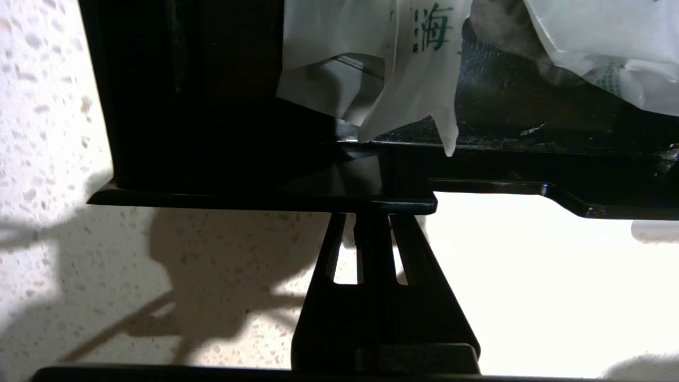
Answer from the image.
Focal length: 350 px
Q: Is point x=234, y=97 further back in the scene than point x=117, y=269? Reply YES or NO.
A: NO
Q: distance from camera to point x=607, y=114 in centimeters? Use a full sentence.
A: The camera sees point x=607, y=114 at a depth of 13.7 cm.
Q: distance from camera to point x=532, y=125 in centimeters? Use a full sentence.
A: The distance between the lens and point x=532, y=125 is 13.8 cm.
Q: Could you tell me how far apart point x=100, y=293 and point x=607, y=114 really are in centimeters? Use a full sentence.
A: As the crow flies, point x=100, y=293 to point x=607, y=114 is 23.3 cm.
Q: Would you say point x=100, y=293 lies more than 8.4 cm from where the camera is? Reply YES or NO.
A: YES
